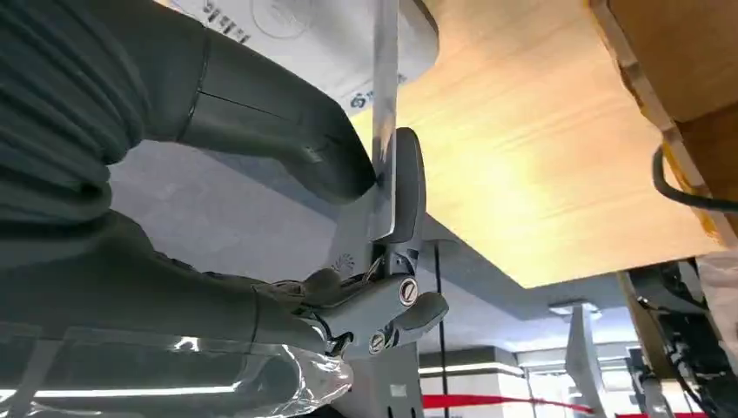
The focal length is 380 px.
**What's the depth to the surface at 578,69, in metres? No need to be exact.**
0.23 metres or so.

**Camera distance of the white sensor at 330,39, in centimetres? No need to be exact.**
I'd say 18 centimetres.

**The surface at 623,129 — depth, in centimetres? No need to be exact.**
Looks like 28 centimetres.

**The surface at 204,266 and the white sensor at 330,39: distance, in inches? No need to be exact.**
That's roughly 105 inches.

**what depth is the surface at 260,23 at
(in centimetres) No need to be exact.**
Looks like 17 centimetres.

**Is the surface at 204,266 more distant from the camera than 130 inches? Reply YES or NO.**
NO.

